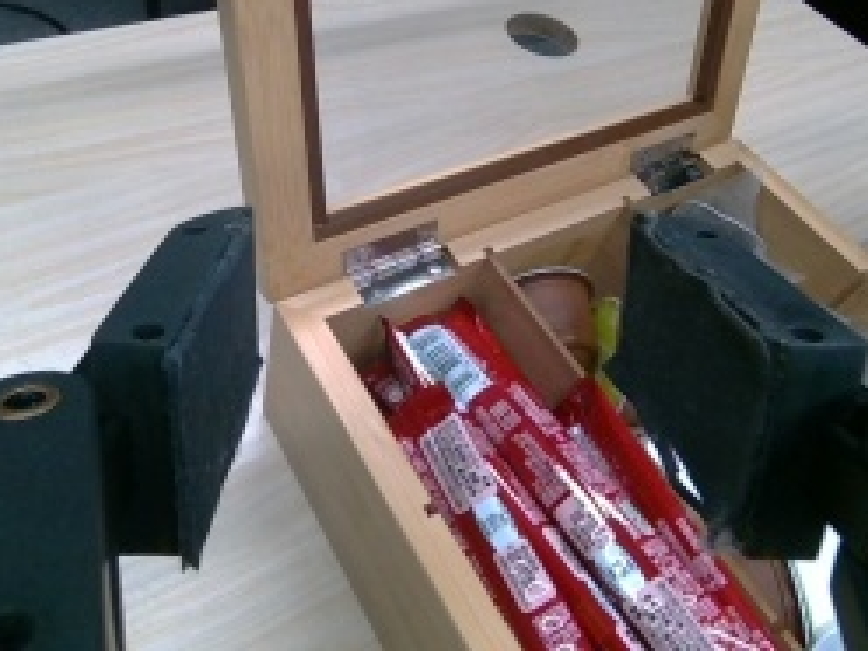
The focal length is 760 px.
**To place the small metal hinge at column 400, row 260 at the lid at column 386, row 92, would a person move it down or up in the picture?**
up

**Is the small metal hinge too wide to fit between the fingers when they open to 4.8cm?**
No

